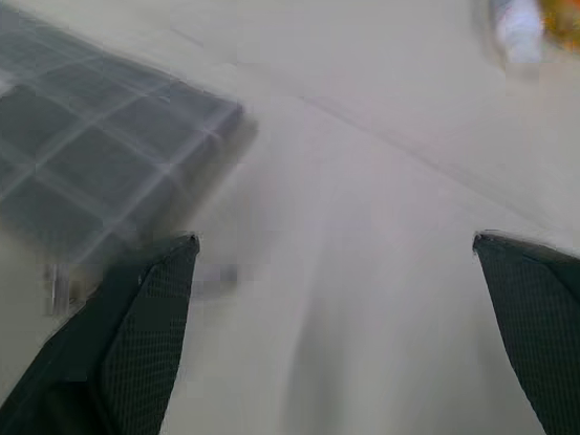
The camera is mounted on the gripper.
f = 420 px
point x=242, y=188 observed depth: 0.223 m
point x=351, y=222 depth value: 0.222 m
nearer item, point x=503, y=212 vs point x=93, y=203: point x=93, y=203
camera-to-point x=50, y=189 distance: 0.191 m
